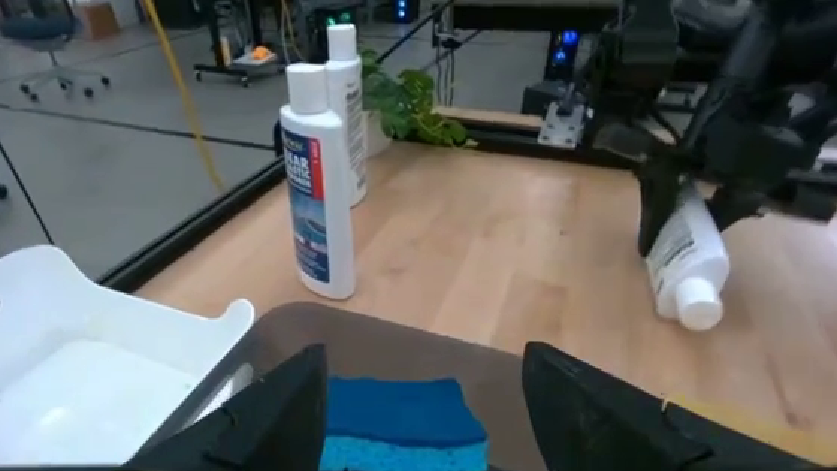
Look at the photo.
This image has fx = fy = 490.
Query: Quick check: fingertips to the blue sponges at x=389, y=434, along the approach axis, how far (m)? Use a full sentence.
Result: Along the gripper's pointing direction, the blue sponges at x=389, y=434 lies ahead of the fingertips by 0.068 m.
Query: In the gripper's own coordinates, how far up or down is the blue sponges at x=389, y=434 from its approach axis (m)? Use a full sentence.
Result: For the arm to point straight at the blue sponges at x=389, y=434, its up/down shift in the gripper frame is 0.074 m down.
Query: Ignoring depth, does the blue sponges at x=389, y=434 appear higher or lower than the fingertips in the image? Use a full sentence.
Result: In the image, the blue sponges at x=389, y=434 appears lower than the fingertips.
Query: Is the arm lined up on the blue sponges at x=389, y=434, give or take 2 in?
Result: No.
